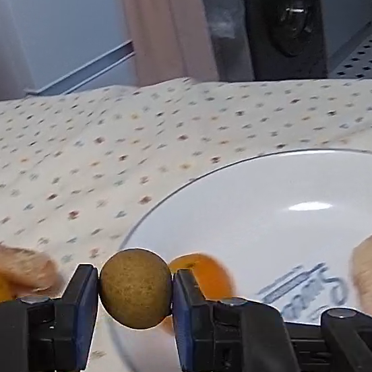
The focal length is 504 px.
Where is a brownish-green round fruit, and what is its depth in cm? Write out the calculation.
Position in the image: (135, 288)
Edge pixels: (135, 248), (135, 329)
Size in pixels = 329 − 248 = 81 px
Actual size ≈ 2.3 cm
Distance = focal length × actual size / size in pixels = 504 × 2.3 / 81 = 14.3 cm
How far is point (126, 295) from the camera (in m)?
0.132
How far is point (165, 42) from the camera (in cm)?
132.7
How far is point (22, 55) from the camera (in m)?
1.093
